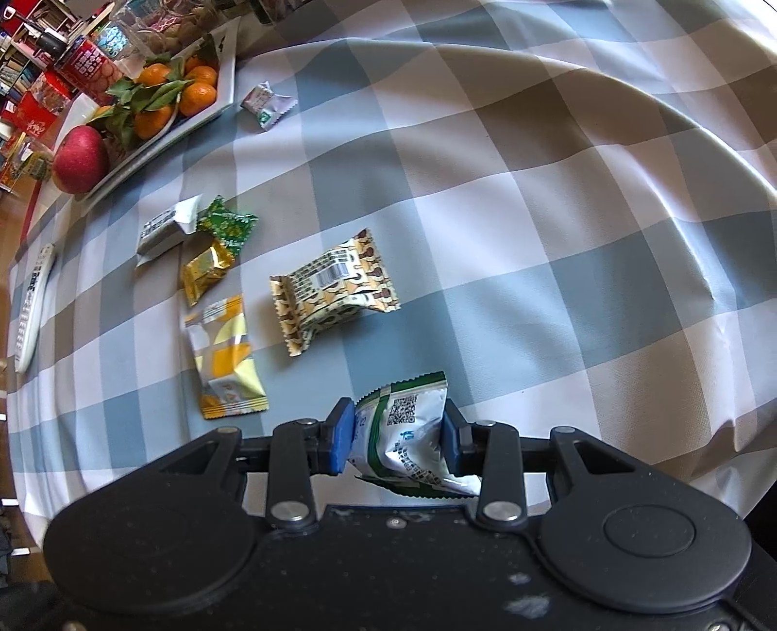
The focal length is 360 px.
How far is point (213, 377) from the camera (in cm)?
20.0
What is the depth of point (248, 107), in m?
0.265
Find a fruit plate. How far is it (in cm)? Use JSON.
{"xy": [225, 36], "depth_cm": 30.8}
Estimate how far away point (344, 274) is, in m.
0.194
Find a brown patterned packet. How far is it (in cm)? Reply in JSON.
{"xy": [346, 281], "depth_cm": 19.2}
